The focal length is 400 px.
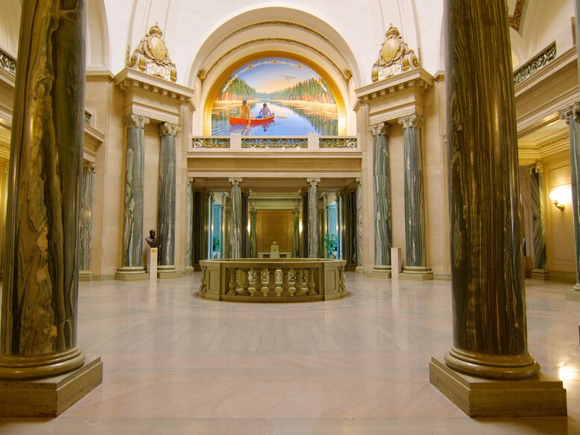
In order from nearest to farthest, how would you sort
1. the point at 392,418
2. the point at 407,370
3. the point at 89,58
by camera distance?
1. the point at 392,418
2. the point at 407,370
3. the point at 89,58

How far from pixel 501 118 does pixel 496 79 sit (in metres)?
0.28

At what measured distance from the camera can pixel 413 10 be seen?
15.0 metres

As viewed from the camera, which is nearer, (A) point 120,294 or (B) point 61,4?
(B) point 61,4

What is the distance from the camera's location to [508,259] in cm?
272

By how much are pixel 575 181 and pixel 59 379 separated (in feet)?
33.8

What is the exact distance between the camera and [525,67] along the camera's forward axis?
11044 millimetres

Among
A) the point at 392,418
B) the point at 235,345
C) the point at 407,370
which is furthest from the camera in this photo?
the point at 235,345

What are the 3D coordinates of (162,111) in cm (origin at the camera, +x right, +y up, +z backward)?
(-486, 403, -1499)

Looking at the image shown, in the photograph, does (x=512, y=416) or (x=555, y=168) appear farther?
(x=555, y=168)

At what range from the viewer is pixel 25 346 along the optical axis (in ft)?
8.56

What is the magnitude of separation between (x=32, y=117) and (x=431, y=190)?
13620 mm

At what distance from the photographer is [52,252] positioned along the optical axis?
2.71 metres

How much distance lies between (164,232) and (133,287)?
387 centimetres

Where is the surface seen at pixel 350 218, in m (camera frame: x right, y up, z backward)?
(3.20, -0.06, -21.38)

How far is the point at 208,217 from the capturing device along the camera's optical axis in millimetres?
23297

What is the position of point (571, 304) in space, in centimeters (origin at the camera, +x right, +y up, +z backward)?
(538, -168, -774)

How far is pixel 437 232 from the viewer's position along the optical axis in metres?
14.2

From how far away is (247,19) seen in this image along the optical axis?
58.7 ft

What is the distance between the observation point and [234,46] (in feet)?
64.5

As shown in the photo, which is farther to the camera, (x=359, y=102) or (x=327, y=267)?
(x=359, y=102)

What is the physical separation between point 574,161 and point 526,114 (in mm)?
2573

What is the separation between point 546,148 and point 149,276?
14727 millimetres
